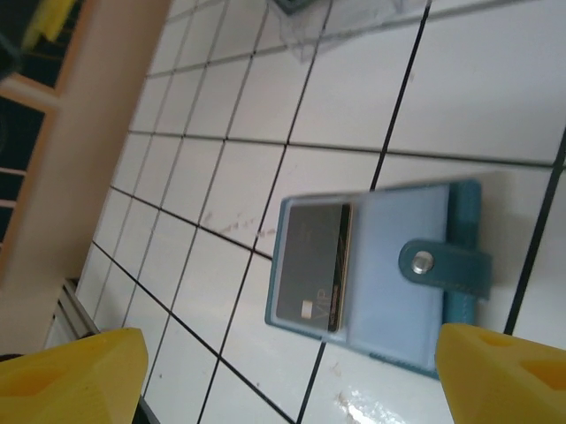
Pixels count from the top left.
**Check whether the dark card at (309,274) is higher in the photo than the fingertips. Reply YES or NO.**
YES.

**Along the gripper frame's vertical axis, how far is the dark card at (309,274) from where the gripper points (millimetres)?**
The up/down offset of the dark card at (309,274) from the tool axis, in the tool frame, is 75 millimetres down.

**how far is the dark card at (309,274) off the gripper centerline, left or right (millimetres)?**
Roughly 16 millimetres right for the dark card at (309,274).

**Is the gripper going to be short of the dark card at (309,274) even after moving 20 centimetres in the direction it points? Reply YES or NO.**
NO.

